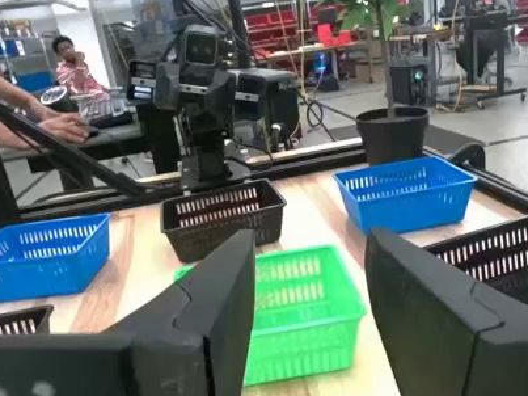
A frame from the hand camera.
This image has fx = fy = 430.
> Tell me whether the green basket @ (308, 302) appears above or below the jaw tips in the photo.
Below
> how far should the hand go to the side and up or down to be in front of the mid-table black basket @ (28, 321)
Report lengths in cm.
Left 22.8 cm, down 20.3 cm
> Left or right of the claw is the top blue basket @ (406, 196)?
Right
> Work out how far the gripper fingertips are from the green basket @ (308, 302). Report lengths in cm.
30.4 cm
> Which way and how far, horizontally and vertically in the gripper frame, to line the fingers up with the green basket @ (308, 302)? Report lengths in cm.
Right 2.5 cm, down 19.5 cm
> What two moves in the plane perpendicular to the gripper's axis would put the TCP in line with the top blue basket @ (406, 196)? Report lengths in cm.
Right 15.1 cm, down 14.6 cm
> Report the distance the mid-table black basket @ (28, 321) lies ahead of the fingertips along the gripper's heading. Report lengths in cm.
21.2 cm
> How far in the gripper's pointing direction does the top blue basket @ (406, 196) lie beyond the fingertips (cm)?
36.5 cm
